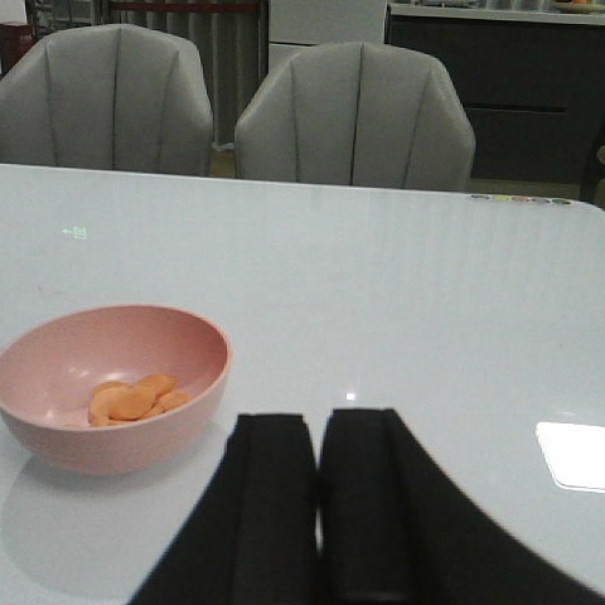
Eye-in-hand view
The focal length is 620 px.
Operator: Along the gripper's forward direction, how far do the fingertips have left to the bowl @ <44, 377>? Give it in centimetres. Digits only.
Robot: 22.9
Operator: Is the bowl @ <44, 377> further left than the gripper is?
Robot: Yes.
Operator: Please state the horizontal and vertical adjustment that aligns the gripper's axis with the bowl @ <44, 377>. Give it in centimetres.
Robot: 15.8 to the left and 10.9 down
